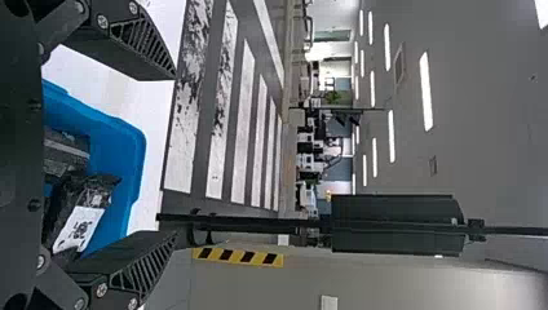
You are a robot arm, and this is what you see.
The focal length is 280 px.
Find the depth of the spot at (239, 194). (in m) Maybe 3.73 meters.
the camera and the spot at (316, 147) more than 20 meters apart? (Y/N) N
Please report the distance between the lens and the spot at (469, 147). (in m) I'd estimate 3.14 meters.
